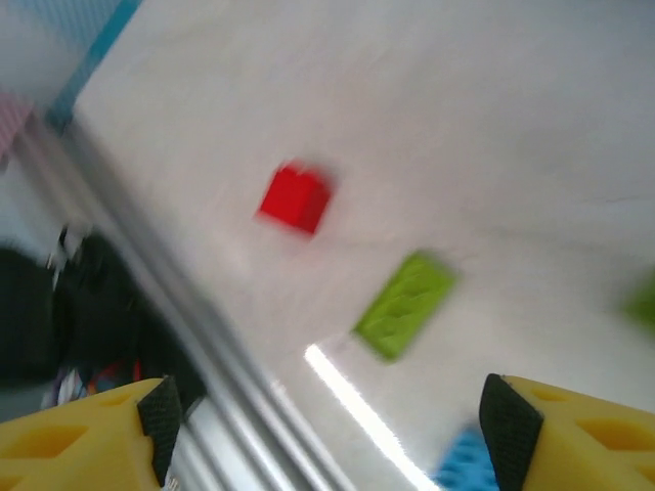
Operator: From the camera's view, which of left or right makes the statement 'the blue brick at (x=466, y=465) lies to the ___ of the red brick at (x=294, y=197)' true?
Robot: right
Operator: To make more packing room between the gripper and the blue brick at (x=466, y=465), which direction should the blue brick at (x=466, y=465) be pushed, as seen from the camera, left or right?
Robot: right
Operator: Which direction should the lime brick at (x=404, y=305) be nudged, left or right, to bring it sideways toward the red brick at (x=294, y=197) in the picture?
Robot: left
